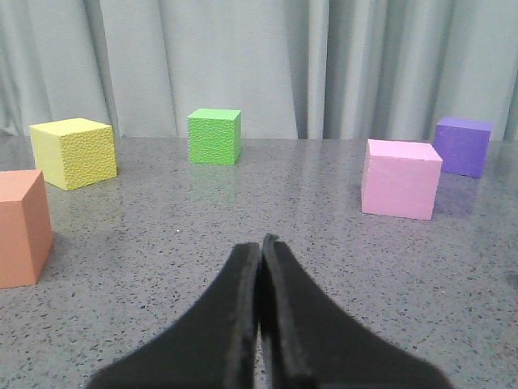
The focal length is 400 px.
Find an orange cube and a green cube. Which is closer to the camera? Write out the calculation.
Orange cube: at (26, 230), depth ≈ 25.2 cm
Green cube: at (214, 129), depth ≈ 49.7 cm
Compare the depths: 25.2 < 49.7
Closer to the camera: orange cube
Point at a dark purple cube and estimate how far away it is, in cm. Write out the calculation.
Position in the image: (461, 141)
Edges: (456, 173), (465, 119)
Span in pixels = √((465 - 456)² + (173 - 119)²) = 55 px
Real span ≈ 7.0 cm
Distance from the camera = focal length · real span / span in pixels = 400 · 7.0 / 55 = 50.9 cm
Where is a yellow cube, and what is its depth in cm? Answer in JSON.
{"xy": [74, 149], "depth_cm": 41.1}
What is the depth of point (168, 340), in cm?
6.7
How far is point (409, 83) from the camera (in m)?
0.644
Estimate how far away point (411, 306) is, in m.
0.256
